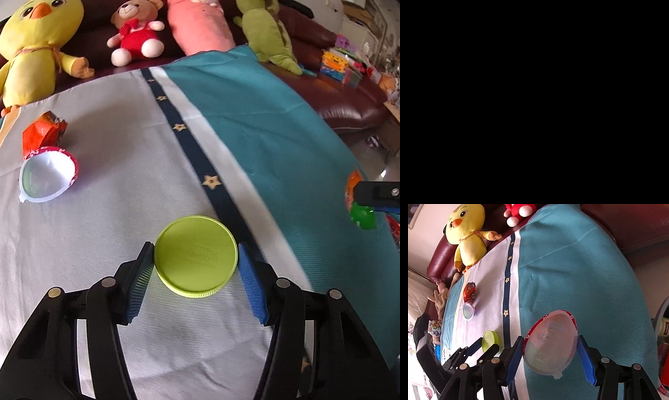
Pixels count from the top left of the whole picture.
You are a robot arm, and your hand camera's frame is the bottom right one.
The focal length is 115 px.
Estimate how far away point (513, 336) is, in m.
0.20
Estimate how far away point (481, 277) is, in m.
0.36
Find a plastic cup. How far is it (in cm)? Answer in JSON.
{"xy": [550, 342], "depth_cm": 11.0}
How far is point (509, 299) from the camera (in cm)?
23.6
